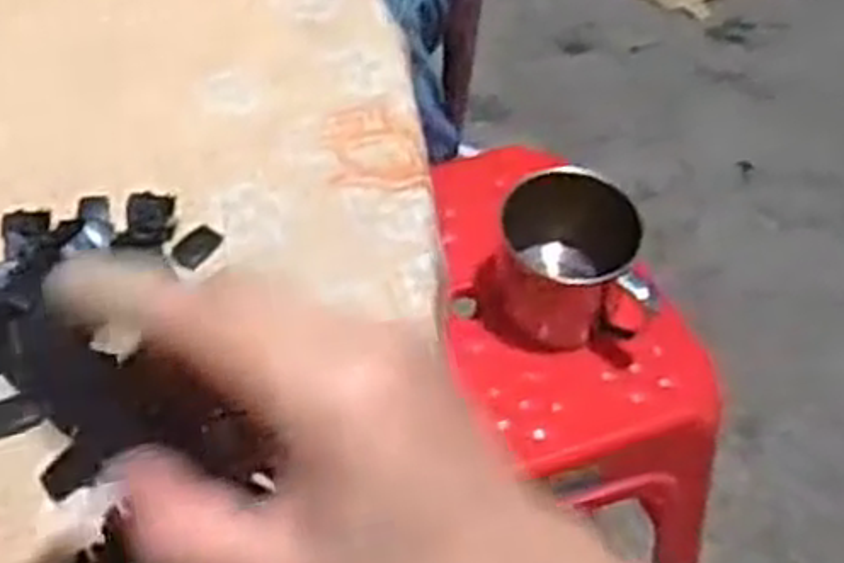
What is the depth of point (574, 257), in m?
0.74
